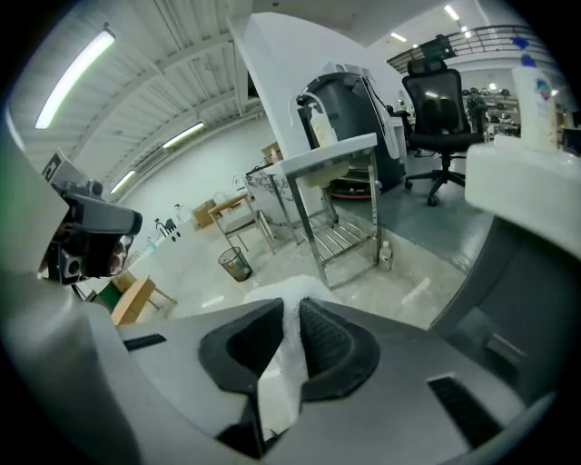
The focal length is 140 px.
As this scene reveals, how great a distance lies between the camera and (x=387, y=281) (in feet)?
2.402

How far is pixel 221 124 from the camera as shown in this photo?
3.273 metres

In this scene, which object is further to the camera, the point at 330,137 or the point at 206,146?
the point at 206,146

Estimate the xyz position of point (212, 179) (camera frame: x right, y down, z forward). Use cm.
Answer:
(-268.5, -176.5, 402.3)

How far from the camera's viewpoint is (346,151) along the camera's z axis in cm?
49.9

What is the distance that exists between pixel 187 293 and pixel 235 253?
919 millimetres

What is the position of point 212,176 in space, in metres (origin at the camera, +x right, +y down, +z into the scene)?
(-2.676, -1.850, 3.992)

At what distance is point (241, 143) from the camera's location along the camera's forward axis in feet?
12.587

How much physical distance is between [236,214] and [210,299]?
3.145 m

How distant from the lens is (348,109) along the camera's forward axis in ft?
2.457

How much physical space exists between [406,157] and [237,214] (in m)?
4.272

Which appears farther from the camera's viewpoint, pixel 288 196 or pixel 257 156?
pixel 257 156

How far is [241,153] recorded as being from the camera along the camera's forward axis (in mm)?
3987

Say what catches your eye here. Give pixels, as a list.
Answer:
- towel [277, 381]

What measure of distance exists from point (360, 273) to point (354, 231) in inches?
13.05

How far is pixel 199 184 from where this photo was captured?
12.882ft

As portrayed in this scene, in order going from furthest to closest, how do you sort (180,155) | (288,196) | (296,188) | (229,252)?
(180,155)
(288,196)
(229,252)
(296,188)

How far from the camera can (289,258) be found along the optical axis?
4.243 feet
